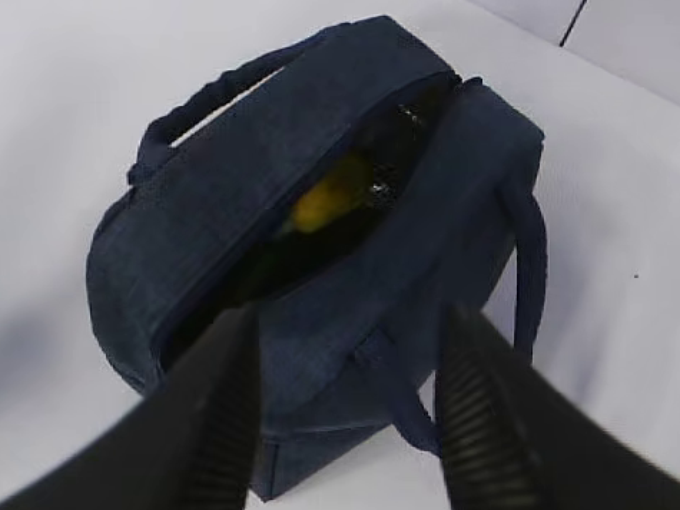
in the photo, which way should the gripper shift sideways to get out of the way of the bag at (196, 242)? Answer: right
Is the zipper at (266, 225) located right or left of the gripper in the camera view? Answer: left
